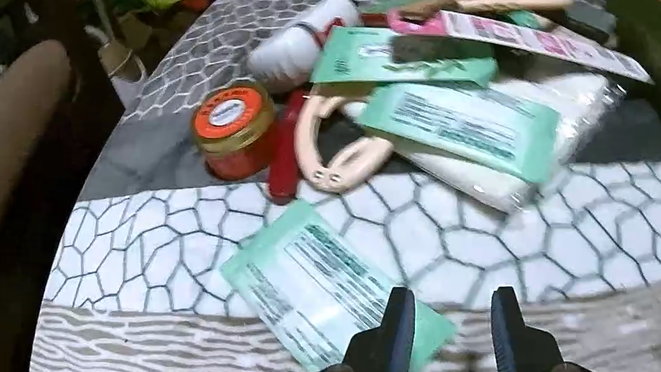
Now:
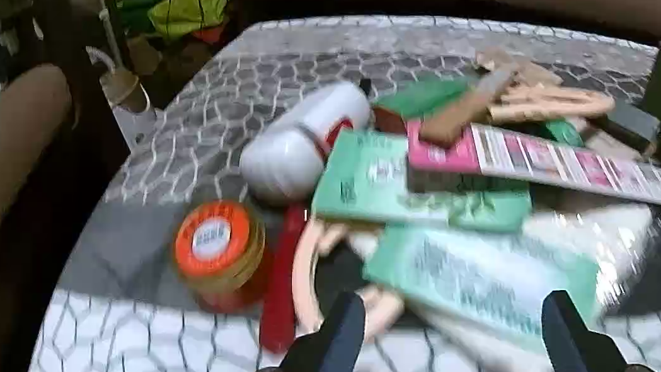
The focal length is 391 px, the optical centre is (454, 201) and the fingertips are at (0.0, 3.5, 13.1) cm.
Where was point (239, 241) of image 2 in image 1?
[253, 109]
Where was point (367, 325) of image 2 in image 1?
[362, 165]
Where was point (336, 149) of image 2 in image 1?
[330, 39]
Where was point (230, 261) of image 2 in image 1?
[245, 123]
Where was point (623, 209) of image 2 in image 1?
[579, 76]
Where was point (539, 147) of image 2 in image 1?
[501, 26]
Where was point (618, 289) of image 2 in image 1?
[578, 134]
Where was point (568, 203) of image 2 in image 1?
[530, 74]
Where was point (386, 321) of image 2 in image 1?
[377, 163]
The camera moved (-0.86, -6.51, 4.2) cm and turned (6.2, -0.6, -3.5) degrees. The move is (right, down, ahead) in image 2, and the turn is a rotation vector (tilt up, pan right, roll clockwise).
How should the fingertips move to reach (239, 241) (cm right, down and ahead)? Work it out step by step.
In image 1: (253, 109)
Lens distortion: too large to triangulate
Estimated depth ≈ 19.1 cm
Right of the camera ≈ -11.8 cm
Down from the camera ≈ 2.2 cm
Offset = (right, down, depth) - fingertips = (-11.8, 2.2, 19.1) - (0.0, 3.5, 13.1) = (-11.8, -1.3, 6.0) cm
Between the fingers? no
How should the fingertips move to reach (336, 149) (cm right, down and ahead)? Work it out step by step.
In image 1: (330, 39)
Lens distortion: too large to triangulate
Estimated depth ≈ 23.9 cm
Right of the camera ≈ -7.5 cm
Down from the camera ≈ -3.3 cm
Offset = (right, down, depth) - fingertips = (-7.5, -3.3, 23.9) - (0.0, 3.5, 13.1) = (-7.5, -6.8, 10.8) cm
Between the fingers? no
